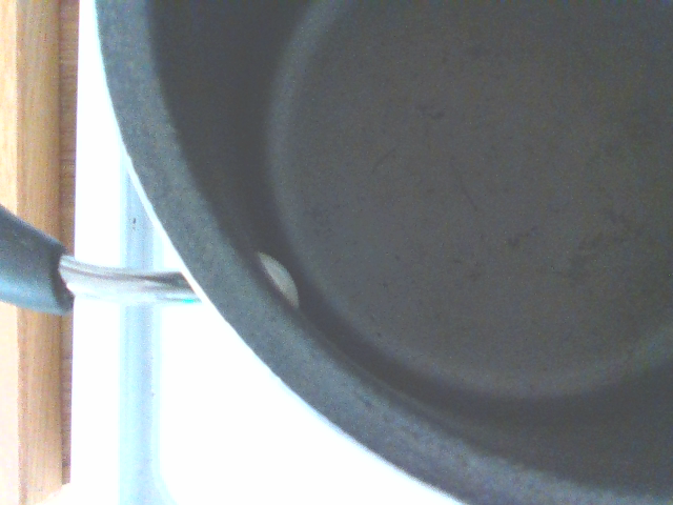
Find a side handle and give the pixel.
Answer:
[31,277]

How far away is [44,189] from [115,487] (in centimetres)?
10.2

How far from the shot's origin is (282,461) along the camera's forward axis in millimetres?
217

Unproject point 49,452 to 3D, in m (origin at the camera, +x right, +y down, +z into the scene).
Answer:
(-0.098, 0.071, 0.220)

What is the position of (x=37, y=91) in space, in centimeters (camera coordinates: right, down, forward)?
(-10.0, -5.2, 21.4)

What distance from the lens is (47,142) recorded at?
219 millimetres

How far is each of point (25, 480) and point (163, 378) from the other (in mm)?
54

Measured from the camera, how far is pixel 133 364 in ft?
0.708

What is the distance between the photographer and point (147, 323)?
0.218 meters

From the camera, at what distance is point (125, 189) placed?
0.218 m

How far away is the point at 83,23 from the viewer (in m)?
0.222

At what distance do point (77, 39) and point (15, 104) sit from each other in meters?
0.033

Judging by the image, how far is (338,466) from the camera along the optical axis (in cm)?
21.7

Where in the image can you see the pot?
(453, 221)

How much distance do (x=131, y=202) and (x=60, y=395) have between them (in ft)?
0.237

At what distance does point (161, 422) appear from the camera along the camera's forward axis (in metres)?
0.217
